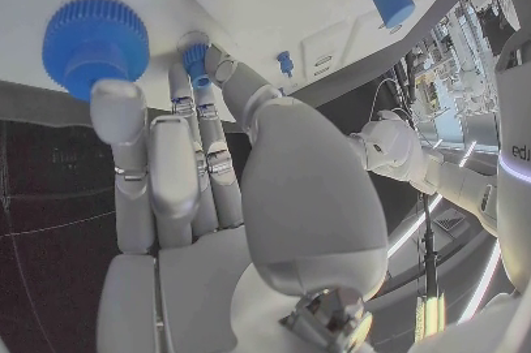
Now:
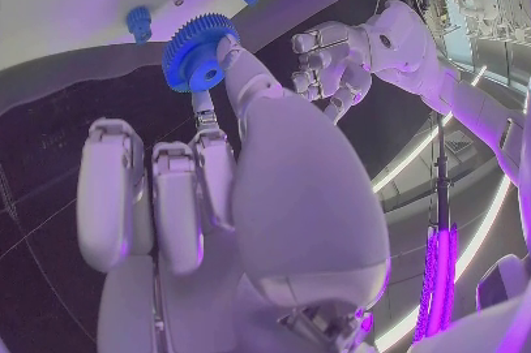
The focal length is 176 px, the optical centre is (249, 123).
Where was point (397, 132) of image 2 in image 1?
[388, 215]
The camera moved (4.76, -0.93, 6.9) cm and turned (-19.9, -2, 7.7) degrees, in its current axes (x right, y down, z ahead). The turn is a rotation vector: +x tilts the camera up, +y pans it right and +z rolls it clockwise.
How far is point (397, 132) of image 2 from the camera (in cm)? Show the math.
Match in image 1: (388, 215)
Lens distortion: too large to triangulate
Estimated depth ≈ 108.2 cm
